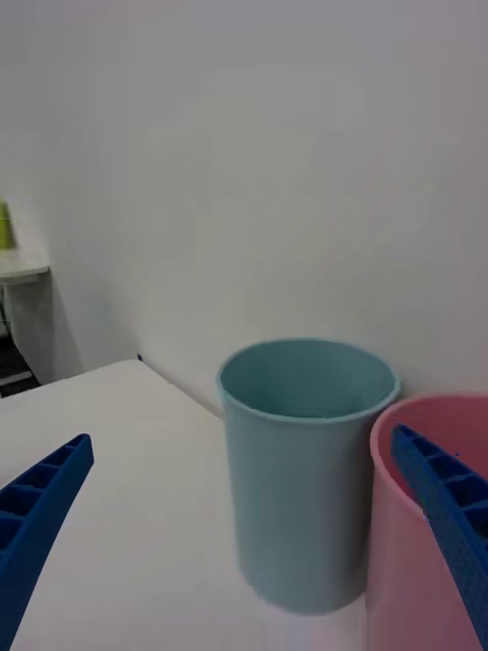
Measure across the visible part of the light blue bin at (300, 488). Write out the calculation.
True span ≈ 26.6 cm
Edges: (269, 601), (316, 339)
Span in the image = √((316 - 269)² + (601 - 339)²) = 266 px
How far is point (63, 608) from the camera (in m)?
0.39
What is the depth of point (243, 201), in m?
0.51
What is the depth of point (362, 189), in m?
0.38
